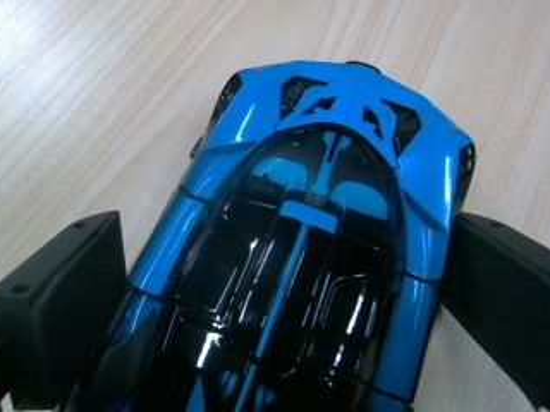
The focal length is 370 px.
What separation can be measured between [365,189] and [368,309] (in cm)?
2.5

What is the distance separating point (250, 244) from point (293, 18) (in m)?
0.112

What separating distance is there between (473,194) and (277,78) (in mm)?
75

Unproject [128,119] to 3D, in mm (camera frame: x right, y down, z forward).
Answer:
(-52, -31, 127)

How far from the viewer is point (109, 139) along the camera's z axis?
0.123 metres

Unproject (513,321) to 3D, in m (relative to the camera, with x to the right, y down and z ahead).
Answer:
(0.044, 0.022, 0.074)

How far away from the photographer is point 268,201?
7.8 cm

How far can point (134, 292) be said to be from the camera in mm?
74

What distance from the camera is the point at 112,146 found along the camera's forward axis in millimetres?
122

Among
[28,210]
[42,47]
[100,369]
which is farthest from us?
[42,47]

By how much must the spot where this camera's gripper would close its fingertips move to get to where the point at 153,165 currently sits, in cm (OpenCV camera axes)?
(-4.0, -2.1, 0.7)

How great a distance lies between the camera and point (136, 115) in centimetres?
12.8

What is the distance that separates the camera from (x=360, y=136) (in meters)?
0.082

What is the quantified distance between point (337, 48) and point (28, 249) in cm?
12.8

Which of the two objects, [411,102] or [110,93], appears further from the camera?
[110,93]

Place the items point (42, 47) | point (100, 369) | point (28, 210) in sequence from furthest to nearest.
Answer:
point (42, 47) → point (28, 210) → point (100, 369)

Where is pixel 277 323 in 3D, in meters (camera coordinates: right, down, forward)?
(0.000, 0.022, 0.070)

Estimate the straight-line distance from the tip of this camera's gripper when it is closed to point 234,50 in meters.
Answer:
0.074

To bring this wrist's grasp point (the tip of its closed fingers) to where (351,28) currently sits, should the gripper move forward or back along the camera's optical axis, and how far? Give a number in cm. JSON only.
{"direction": "forward", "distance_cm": 3.4}

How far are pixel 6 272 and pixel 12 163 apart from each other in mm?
38

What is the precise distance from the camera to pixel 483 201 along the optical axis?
0.399 ft

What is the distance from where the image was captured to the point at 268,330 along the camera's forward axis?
0.070 m

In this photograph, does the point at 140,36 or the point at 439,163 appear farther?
the point at 140,36

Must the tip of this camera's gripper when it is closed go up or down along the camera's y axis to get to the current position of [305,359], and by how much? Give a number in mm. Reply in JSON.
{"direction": "down", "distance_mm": 21}

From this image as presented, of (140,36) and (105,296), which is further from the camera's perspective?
(140,36)

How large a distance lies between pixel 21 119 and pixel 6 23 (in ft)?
0.167

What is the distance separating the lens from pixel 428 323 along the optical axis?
76 mm
